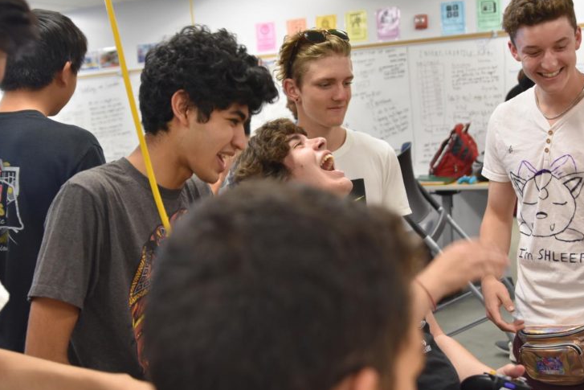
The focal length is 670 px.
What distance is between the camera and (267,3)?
651 centimetres

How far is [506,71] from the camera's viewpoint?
5.58 meters

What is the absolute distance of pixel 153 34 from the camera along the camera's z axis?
7097 millimetres

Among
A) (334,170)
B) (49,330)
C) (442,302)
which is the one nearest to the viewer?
(49,330)

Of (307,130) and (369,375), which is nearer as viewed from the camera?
(369,375)

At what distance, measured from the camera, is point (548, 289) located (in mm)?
1949

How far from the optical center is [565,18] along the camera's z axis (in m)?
1.89

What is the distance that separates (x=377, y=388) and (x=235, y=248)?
157 millimetres

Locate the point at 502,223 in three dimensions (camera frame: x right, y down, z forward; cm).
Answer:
(69, 9, 222)

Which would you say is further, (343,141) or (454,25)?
(454,25)

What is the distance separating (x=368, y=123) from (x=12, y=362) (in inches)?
210

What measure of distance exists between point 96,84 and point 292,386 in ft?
24.3

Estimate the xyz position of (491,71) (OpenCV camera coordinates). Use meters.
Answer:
(1.67, -1.03, 5.64)

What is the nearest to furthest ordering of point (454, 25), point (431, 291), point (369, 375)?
1. point (369, 375)
2. point (431, 291)
3. point (454, 25)

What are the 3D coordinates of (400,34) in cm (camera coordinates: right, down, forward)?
(96, -142, 597)

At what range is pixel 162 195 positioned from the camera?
1.47 metres

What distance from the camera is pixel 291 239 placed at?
19.7 inches

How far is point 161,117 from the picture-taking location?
58.0 inches

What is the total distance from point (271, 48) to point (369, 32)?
3.30 ft

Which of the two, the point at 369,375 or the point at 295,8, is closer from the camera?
the point at 369,375

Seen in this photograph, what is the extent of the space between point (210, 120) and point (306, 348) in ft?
3.33

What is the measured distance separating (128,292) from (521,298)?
124cm

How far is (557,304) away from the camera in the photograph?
1.93m
